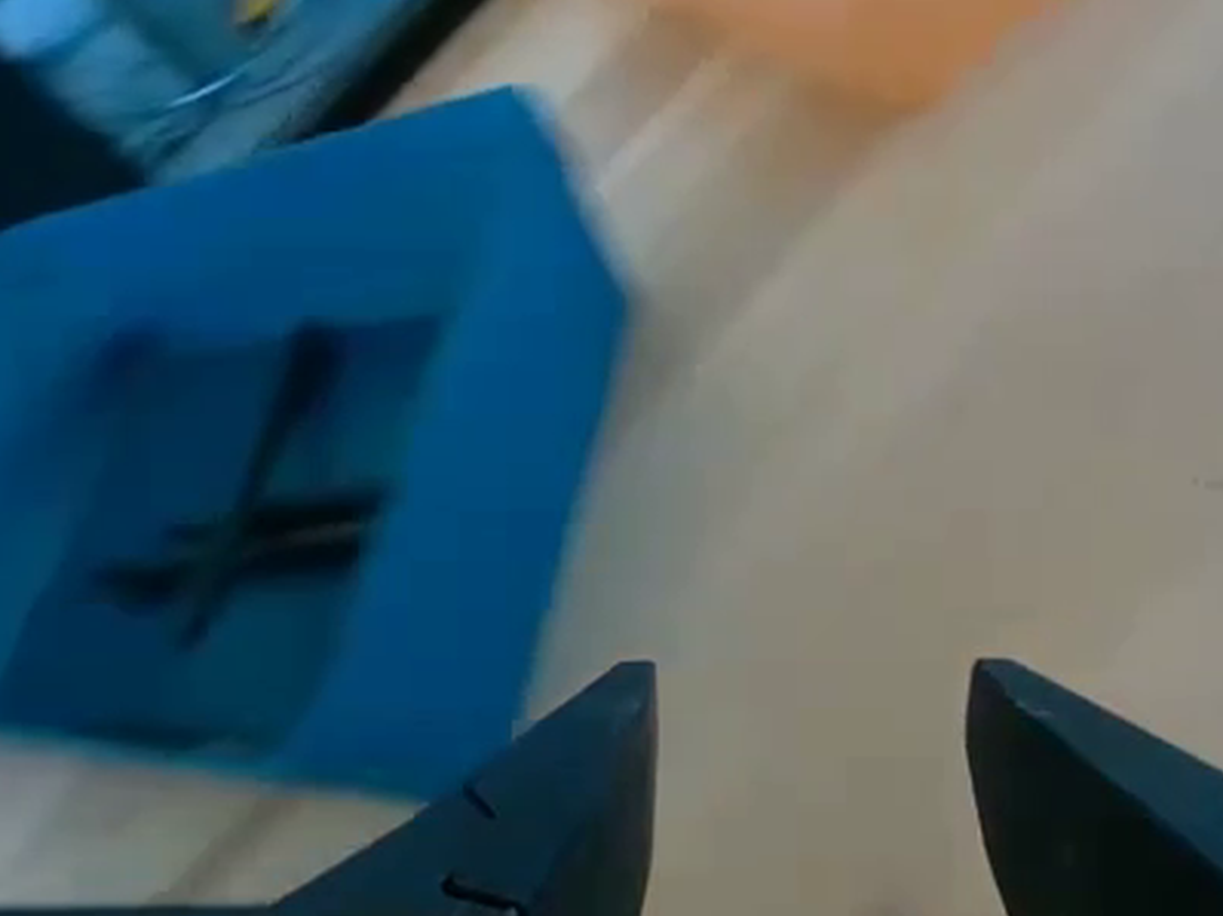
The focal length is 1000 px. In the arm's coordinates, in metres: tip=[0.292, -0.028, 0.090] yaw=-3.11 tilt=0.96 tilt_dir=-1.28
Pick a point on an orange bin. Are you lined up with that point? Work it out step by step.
Orange bin: at (887, 41)
Going straight down, the gripper lands at: (955, 912)
Gap right in the image ≈ 0.017 m (measured parallel to the ground, though from here the point appears left of the landing spot)
Gap up in the image ≈ 0.223 m
Image right, in the arm's axes = (cos(yaw), sin(yaw)) = (cos(-3.11), sin(-3.11)) = (-1.000, -0.032)
Image up, in the arm's axes = (-sin(yaw), cos(yaw)) = (0.032, -1.000)
Move = gap right × image right + gap up × image up = 0.017 × (-1.000, -0.032) + 0.223 × (0.032, -1.000) = (-0.010, -0.224) m
New position = tip + move = (0.292, -0.028) + (-0.010, -0.224) = (0.282, -0.252) m
Length of the move = √((-0.010)² + (-0.224)²) = 0.224 m
Lined up (within 0.02 m)? 0.224 ≥ 0.02, so no
